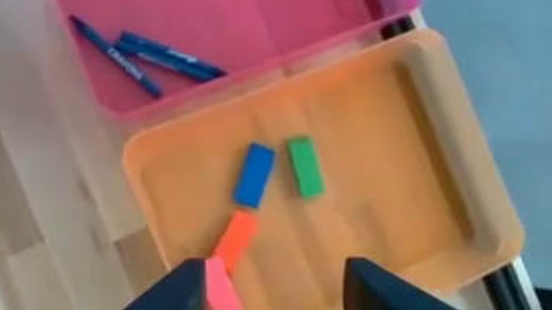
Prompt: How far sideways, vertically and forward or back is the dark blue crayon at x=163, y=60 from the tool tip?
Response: left by 6cm, then up by 1cm, then forward by 32cm

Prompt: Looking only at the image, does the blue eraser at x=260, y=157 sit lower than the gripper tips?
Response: no

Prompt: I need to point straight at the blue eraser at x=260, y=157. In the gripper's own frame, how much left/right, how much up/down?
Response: right by 1cm, then down by 7cm

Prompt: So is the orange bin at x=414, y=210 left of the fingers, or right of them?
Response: right

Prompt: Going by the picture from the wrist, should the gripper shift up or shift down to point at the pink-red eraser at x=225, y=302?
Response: down

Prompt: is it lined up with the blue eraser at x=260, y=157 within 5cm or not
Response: no

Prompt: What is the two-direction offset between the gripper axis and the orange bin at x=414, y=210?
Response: right by 14cm, then down by 12cm

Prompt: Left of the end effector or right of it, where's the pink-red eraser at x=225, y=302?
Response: left

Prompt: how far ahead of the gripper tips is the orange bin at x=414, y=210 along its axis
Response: 32cm

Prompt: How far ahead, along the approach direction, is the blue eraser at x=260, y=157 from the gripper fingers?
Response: 30cm

